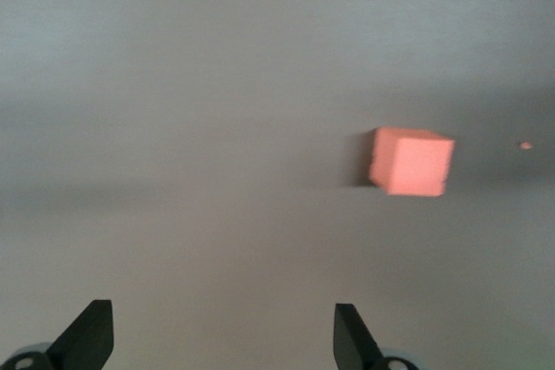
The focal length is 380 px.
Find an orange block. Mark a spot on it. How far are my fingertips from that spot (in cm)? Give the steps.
Where the fingertips would meet: at (223, 324), depth ~ 16.4 cm
Orange block: at (411, 160), depth ~ 39.2 cm
Ahead = object depth - fingertip depth = 39.2 - 16.4 = 22.8 cm
Right of the fingertips ~ 18.2 cm
Down from the fingertips ~ -8.4 cm
Straight-line distance = sqrt(ahead**2 + right**2 + down**2) = sqrt(22.8**2 + 18.2**2 + (-8.4)**2) = 30.4 cm
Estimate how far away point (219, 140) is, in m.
0.443
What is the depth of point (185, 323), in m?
0.521
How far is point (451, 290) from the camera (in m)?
0.515
